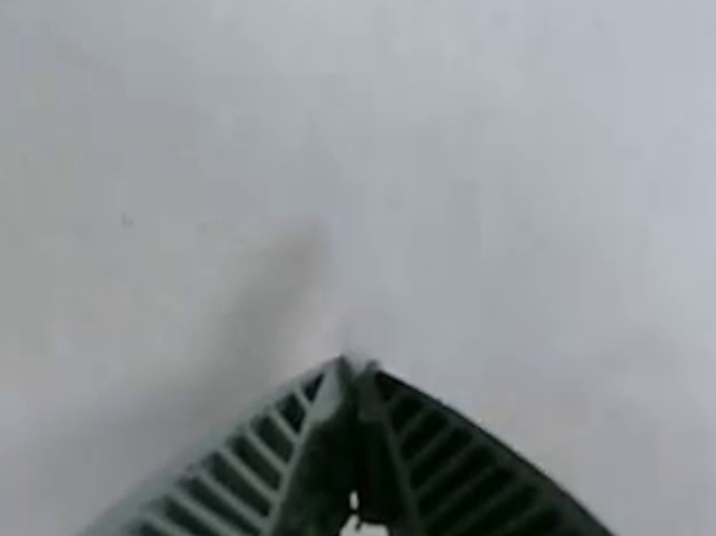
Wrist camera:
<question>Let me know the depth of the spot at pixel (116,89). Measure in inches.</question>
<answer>approximately 5.1 inches</answer>
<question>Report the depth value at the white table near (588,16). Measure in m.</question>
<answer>approximately 0.125 meters</answer>
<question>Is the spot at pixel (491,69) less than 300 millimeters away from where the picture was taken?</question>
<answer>yep</answer>
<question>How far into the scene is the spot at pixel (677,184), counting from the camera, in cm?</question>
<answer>approximately 13.0 centimeters</answer>
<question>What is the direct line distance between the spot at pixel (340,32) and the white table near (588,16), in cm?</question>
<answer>approximately 3.2 centimeters</answer>
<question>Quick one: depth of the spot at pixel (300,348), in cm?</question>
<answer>approximately 13.6 centimeters</answer>
